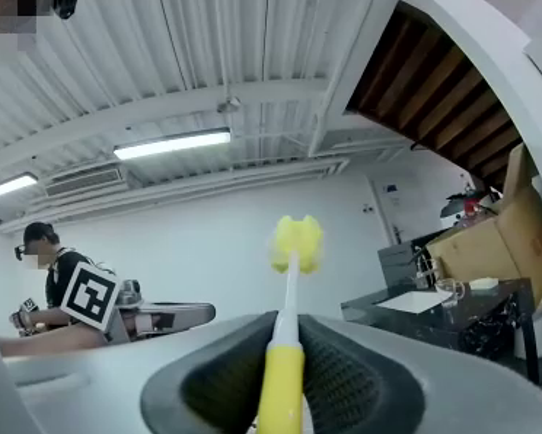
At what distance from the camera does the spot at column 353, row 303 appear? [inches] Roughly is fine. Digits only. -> 51
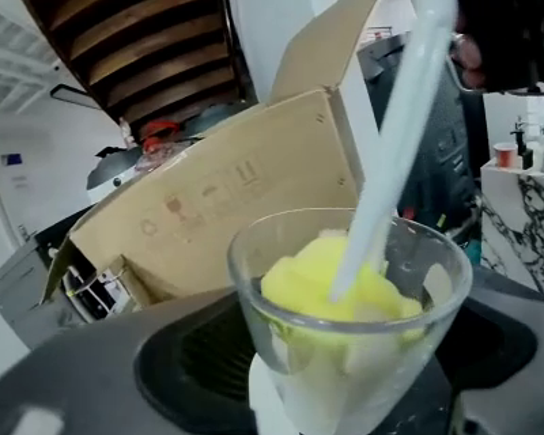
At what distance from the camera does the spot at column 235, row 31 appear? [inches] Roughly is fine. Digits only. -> 63
